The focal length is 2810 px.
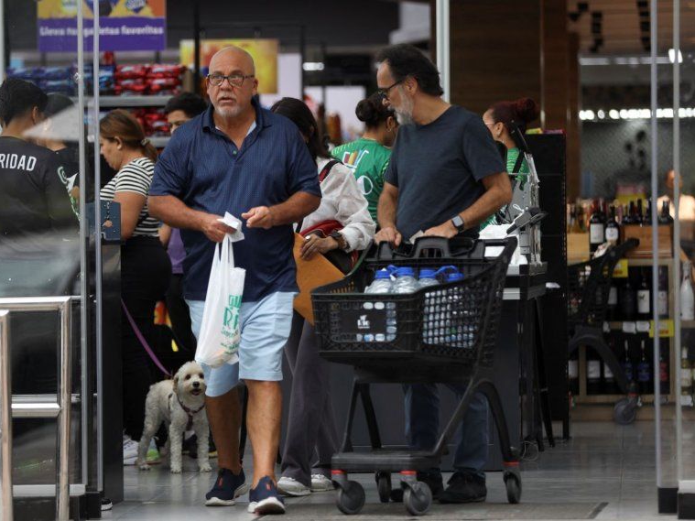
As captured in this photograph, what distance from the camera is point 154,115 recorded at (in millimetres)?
19045

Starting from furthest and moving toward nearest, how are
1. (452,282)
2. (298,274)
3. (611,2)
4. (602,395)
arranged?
(611,2), (602,395), (298,274), (452,282)

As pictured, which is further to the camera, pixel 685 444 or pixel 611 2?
pixel 611 2

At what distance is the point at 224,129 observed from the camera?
11085 millimetres

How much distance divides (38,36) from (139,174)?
105 inches

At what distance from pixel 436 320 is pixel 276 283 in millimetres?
1152

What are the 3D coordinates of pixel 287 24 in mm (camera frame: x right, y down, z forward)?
(-557, -2177, 25937)

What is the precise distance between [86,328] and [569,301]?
683cm

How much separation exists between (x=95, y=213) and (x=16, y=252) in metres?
0.39

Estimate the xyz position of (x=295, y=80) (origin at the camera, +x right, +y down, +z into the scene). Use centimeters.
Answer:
(-59, -203, 3173)

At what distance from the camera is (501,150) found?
14.0m

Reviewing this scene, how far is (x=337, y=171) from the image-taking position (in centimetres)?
1205

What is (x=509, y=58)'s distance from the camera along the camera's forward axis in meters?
24.1

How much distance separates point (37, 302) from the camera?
1054 cm

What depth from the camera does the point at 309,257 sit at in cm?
1165

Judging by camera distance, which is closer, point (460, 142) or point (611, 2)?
point (460, 142)

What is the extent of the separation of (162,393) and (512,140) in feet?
7.61

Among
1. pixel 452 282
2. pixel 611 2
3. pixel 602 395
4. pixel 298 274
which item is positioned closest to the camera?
pixel 452 282

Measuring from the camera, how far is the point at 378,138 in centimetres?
1305

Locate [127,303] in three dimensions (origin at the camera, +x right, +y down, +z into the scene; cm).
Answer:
(-112, 22, 1438)

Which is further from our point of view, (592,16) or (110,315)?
(592,16)

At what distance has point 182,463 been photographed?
48.2 ft

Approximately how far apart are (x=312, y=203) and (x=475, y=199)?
0.67 metres
